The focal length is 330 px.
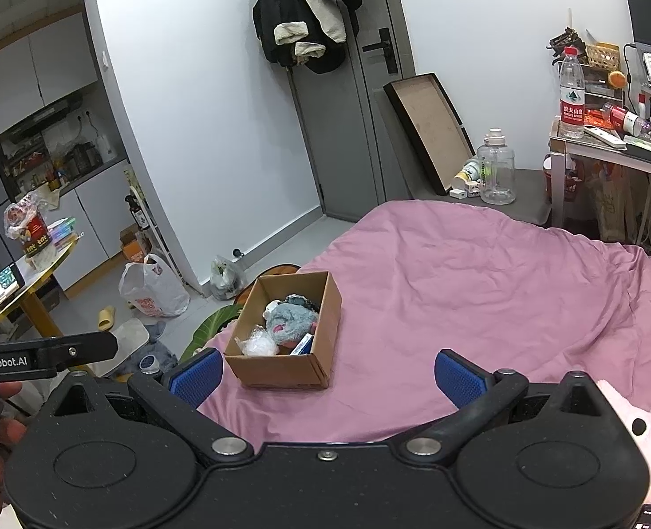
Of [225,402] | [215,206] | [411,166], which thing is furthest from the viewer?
[215,206]

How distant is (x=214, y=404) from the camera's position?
515mm

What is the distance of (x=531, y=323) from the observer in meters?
0.48

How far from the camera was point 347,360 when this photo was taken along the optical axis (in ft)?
1.79

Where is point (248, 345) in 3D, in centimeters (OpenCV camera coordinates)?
(-13.4, 14.1, 55.5)

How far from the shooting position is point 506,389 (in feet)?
0.25

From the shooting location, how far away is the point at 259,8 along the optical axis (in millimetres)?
1191

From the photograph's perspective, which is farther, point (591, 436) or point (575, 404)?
point (575, 404)

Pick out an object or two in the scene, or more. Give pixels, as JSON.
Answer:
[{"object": "pink plush toy", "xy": [642, 436]}]

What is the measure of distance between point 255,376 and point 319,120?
5.011ft

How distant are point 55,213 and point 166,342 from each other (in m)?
1.49

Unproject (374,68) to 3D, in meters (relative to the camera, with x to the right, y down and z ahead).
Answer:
(0.216, -0.872, 1.278)

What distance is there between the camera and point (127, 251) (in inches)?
71.86

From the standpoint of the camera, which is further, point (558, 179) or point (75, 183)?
point (75, 183)

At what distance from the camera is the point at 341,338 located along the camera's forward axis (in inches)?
23.23

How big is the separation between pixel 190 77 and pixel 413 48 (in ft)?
3.23

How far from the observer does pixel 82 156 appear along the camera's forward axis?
2.04m

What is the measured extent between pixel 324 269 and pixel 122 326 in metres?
1.39
